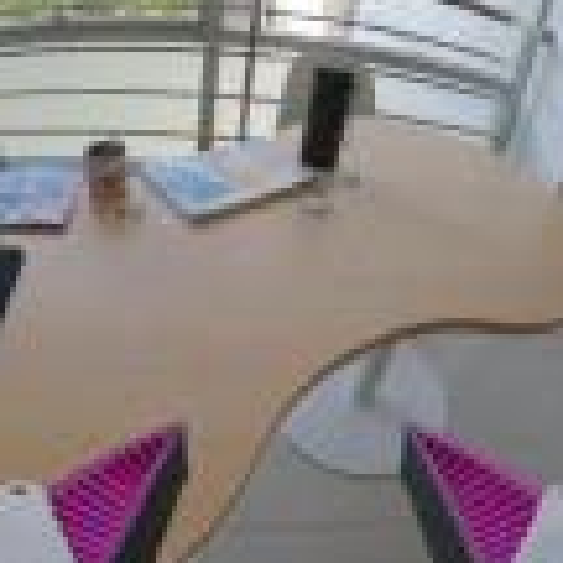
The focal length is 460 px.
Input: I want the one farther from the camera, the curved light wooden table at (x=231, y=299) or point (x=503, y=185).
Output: Point (x=503, y=185) is the farther one.
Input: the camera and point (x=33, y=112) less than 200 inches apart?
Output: yes
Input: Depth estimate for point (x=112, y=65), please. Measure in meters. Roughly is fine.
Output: 1.83 meters from the camera.
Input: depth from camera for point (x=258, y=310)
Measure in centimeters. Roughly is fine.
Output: The camera is 59 centimeters from point (x=258, y=310).
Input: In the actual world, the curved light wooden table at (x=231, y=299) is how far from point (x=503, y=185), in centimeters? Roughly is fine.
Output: Around 81 centimeters, point to point.
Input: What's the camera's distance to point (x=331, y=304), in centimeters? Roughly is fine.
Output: That's 62 centimeters.
